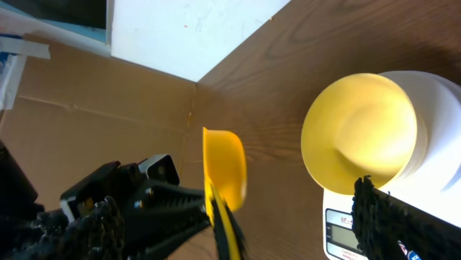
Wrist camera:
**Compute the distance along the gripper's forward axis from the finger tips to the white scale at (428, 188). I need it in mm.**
90

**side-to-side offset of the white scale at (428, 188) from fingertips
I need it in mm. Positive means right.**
172

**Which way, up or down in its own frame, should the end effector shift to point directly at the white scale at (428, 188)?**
down

